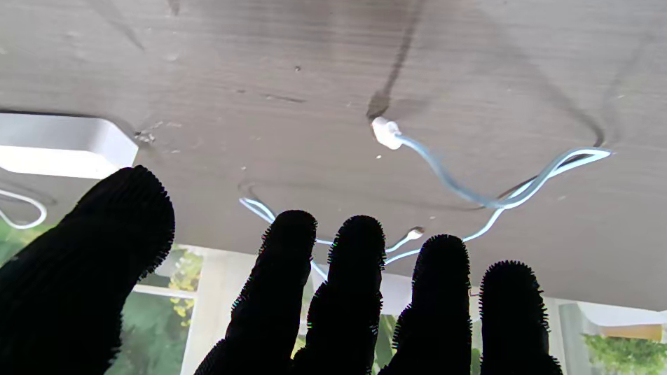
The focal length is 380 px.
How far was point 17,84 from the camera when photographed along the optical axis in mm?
251

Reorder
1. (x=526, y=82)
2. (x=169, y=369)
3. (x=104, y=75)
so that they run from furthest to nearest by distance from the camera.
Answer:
(x=169, y=369), (x=104, y=75), (x=526, y=82)

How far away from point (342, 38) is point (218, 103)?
10.1cm

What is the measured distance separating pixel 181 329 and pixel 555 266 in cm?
58.7

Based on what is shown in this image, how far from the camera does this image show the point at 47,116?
277mm

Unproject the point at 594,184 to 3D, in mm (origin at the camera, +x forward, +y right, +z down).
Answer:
(273, 181, -2)

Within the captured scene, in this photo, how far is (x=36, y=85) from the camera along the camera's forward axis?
0.812 ft

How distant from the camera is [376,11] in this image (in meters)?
0.158

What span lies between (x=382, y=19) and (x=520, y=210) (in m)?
0.237

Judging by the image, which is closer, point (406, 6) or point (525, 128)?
point (406, 6)

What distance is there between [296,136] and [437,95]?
0.338ft

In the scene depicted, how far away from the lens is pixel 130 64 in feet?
0.695

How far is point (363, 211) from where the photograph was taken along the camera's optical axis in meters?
0.396

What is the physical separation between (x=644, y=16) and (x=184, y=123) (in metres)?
0.256

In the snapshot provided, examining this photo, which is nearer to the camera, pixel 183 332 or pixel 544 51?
pixel 544 51

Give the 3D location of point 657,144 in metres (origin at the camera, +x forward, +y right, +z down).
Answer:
(0.221, 0.182, -0.024)

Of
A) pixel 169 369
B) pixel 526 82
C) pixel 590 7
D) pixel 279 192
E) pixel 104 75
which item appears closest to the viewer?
pixel 590 7

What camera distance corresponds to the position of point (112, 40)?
0.196m

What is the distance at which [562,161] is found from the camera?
0.247 meters

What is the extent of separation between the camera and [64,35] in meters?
0.196

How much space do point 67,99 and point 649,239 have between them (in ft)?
1.626

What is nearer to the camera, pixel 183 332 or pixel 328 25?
pixel 328 25

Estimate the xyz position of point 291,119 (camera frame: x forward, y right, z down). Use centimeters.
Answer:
(24.7, -2.8, -4.4)
